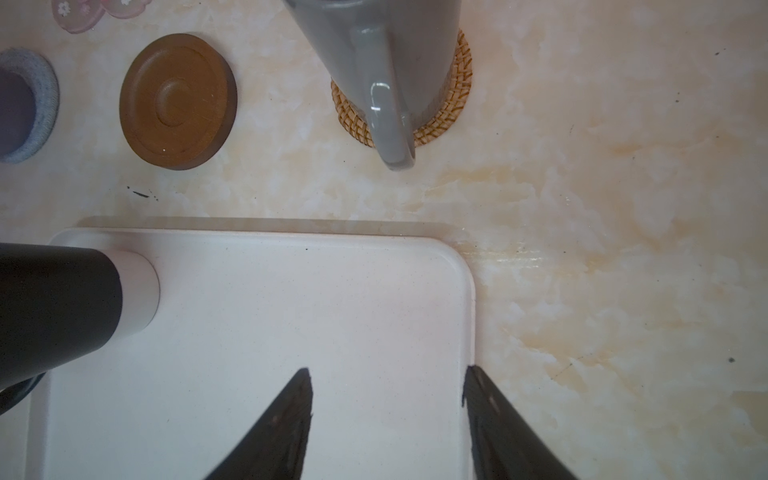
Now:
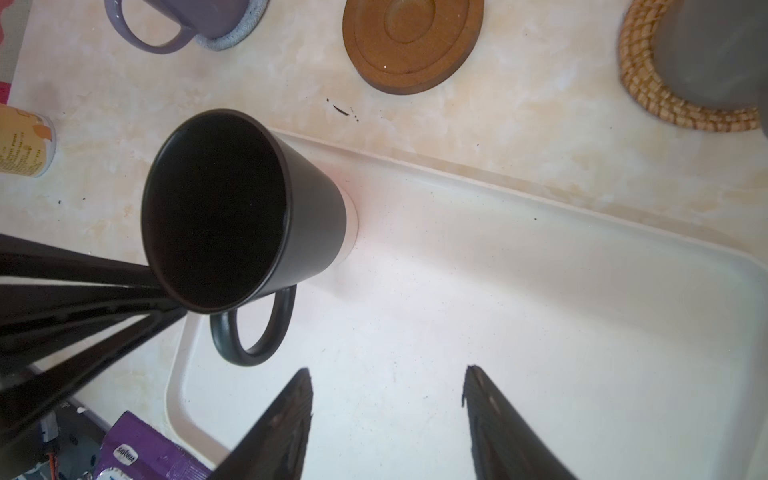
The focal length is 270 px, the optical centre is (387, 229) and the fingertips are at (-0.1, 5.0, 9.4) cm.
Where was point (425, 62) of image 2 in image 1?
[194, 139]
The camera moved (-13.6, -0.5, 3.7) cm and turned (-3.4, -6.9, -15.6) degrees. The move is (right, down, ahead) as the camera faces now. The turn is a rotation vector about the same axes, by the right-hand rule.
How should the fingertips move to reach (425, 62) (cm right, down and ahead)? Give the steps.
In image 1: (194, 139)
Lens distortion: small
Corrected for the turn = (194, 139) rotated by (3.4, 6.9, 15.6) degrees = (266, 85)
Shift in x = 266 - 425 = -159 px
Pixels from centre = 266 - 387 = -121 px
Depth = (focal length * move right - pixels from centre * move ahead) / shift = (270 * (-13.6) - (-121) * 3.7) / (-159) = (-3672 - (-447.7)) / (-159) = -3224.3 / (-159) = 20.3 cm
Right of the camera: about 2.8 cm
Down from the camera: about -11.8 cm
Offset = (right, down, depth) - fingertips = (2.8, -11.8, 20.3) - (-0.1, 5.0, 9.4) = (2.9, -16.8, 10.9) cm
Between the fingers? no
